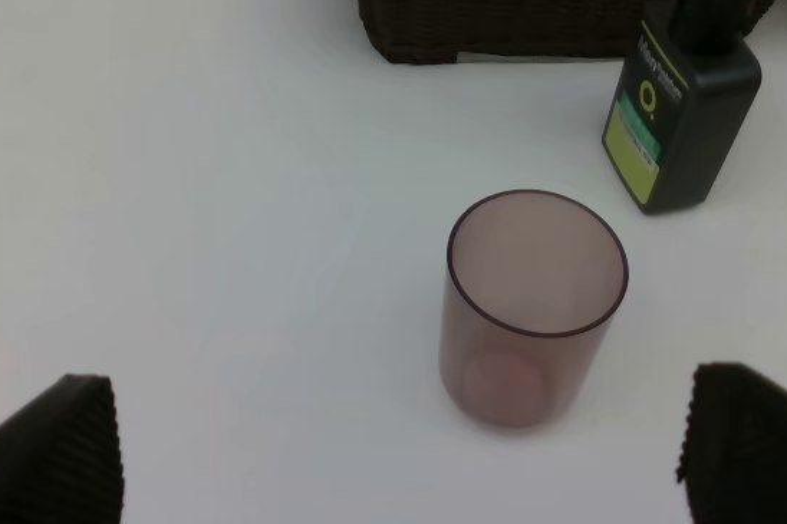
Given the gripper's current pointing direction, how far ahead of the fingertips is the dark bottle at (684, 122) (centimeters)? Approx. 28 centimeters.
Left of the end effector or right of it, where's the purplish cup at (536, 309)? Right.
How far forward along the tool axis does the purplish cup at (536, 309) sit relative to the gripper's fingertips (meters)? Approx. 0.24 meters.
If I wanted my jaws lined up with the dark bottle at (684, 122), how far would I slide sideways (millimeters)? Right by 140 millimeters.
